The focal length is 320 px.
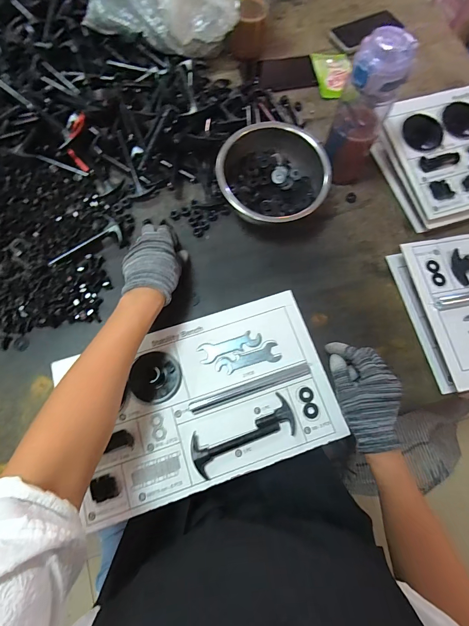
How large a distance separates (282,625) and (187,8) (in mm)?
839

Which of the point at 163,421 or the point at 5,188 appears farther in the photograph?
the point at 5,188

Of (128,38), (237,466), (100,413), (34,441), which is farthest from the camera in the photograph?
(128,38)

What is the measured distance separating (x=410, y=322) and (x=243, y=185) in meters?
0.346

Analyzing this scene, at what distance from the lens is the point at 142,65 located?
634 millimetres

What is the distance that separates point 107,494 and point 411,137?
0.721 meters

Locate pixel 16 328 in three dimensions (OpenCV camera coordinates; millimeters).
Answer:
(-323, 23, 472)

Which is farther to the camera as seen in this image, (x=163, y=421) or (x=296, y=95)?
(x=296, y=95)

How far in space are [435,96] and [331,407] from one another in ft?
1.905

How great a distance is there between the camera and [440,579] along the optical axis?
341 mm

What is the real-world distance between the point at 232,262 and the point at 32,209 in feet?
1.143

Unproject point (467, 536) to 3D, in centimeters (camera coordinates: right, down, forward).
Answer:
(79.1, 75.6, 108.1)

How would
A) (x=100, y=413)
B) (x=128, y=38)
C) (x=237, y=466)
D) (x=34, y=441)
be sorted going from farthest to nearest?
(x=128, y=38) → (x=237, y=466) → (x=100, y=413) → (x=34, y=441)

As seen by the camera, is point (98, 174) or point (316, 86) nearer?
point (98, 174)

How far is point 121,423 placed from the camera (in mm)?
434

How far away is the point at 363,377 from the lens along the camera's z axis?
41.1 cm

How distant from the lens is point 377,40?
0.389 m

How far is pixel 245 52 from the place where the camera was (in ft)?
2.189

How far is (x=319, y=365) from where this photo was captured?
18.23 inches

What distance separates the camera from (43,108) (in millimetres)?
545

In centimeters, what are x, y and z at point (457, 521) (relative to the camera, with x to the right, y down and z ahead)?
(77.3, 72.1, 110.5)

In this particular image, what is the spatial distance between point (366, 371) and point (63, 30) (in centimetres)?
82.5

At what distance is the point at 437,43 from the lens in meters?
0.689
